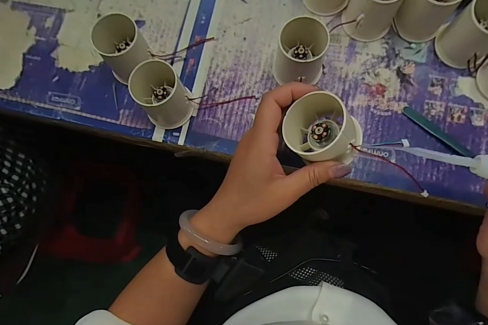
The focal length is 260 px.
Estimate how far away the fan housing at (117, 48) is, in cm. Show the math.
Opposite edges: (101, 16), (136, 66)
True span ≈ 6.8 cm
Apparent span = √((136 - 101)² + (66 - 16)²) = 61 px
Depth = focal length × true span / apparent span = 260 × 6.8 / 61 = 29.0 cm
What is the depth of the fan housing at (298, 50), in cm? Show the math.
Opposite edges: (304, 15), (303, 82)
True span ≈ 7.5 cm
Apparent span = √((304 - 303)² + (82 - 15)²) = 67 px
Depth = focal length × true span / apparent span = 260 × 7.5 / 67 = 29.1 cm
